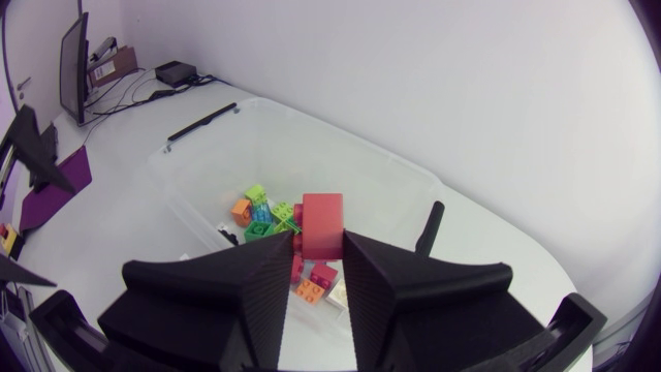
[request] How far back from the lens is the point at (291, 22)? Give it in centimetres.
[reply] 50.0 centimetres
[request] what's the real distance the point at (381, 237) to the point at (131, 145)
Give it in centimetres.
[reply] 64.7 centimetres
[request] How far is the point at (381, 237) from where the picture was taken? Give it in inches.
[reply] 11.8 inches
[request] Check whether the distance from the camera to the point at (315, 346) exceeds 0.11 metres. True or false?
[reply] true
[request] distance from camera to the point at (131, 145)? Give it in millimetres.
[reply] 485 millimetres
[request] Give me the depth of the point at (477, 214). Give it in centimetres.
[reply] 43.0 centimetres
